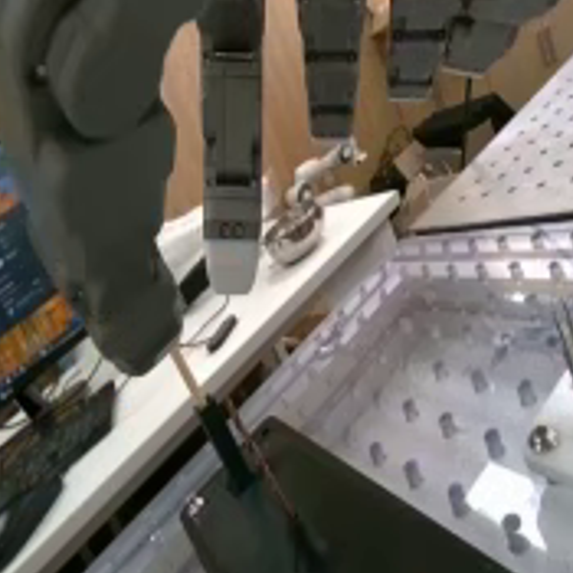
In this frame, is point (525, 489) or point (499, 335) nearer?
point (525, 489)

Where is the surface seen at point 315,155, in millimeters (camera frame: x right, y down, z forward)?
(203, -678, 3044)

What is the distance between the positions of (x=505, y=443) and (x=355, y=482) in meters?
0.063

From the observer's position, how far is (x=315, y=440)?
252 mm

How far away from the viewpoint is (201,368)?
0.657 meters

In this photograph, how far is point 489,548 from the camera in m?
0.151

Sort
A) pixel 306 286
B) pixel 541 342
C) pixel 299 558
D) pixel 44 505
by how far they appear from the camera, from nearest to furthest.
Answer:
pixel 299 558, pixel 541 342, pixel 44 505, pixel 306 286

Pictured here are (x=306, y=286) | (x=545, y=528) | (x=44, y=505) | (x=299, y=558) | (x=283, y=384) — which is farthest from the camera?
(x=306, y=286)

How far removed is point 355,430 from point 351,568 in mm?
76

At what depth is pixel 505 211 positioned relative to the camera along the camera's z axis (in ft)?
1.063

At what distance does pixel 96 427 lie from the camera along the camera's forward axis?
682mm

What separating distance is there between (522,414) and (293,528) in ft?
0.325

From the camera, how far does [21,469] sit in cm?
72.2

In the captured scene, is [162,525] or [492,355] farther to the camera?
[162,525]

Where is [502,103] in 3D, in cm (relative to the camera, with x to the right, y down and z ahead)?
(113.7, -72.7, 228.3)

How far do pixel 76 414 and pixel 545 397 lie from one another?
0.769m

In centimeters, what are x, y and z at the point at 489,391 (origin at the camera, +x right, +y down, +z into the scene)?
(9.2, 3.6, 20.2)

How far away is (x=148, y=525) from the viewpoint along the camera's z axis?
11.31 inches

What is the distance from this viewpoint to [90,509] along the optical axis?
548 mm

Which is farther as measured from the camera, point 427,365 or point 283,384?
point 283,384

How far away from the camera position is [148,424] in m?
0.613

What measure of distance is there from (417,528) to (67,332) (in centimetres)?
84.2

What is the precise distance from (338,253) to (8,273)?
0.616 m
